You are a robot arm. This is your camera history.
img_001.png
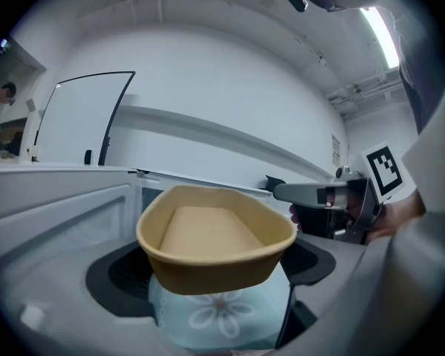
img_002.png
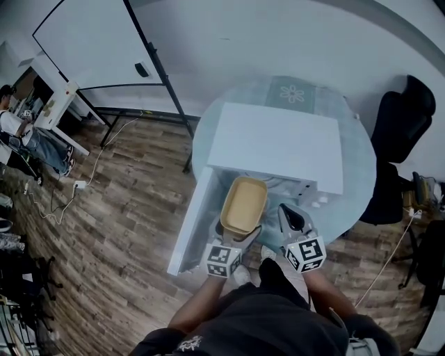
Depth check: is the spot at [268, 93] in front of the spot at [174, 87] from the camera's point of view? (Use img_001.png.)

Nope.

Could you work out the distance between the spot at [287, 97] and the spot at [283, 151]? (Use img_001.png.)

80.1 centimeters.

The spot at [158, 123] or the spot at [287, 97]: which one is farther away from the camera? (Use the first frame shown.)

The spot at [287, 97].

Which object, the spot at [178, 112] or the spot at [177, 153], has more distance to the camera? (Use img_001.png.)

The spot at [177, 153].

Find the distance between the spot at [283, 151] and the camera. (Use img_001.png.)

127.1 centimeters.

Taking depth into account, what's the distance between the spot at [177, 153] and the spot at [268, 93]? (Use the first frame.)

128.3 centimeters.

